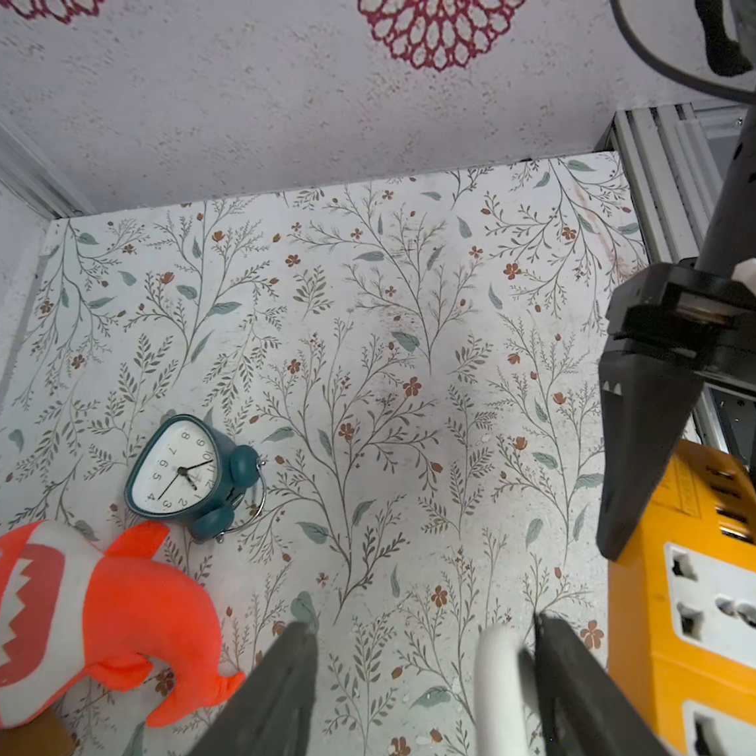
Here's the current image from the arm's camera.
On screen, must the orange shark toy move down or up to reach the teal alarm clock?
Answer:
up
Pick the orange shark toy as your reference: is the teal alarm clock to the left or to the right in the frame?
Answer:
right
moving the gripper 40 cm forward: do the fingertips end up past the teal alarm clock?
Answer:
yep
